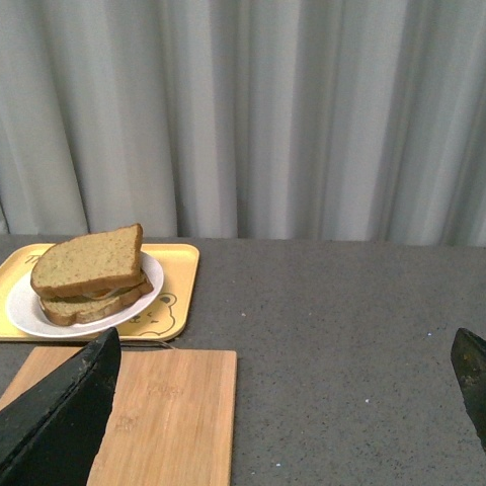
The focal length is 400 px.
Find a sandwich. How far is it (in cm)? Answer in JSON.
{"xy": [87, 277], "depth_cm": 48.9}
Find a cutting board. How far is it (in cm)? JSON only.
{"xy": [168, 435], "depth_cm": 37.0}
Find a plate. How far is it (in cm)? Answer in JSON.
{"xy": [24, 313], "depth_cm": 50.5}
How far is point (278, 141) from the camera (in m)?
0.652
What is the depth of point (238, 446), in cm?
37.5
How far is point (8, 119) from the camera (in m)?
0.604
